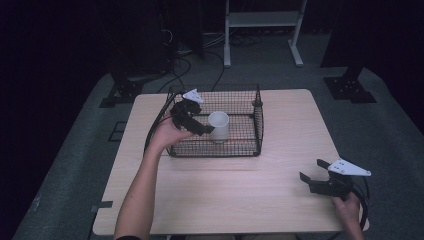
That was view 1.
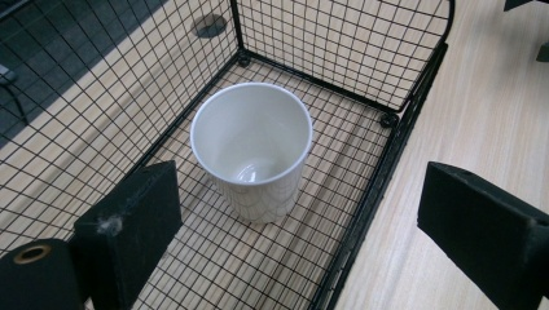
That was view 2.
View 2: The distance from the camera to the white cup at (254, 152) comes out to 0.262 metres.
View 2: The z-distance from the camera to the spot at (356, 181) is 0.267 metres.
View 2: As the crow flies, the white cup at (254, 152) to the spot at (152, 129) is 0.121 metres.
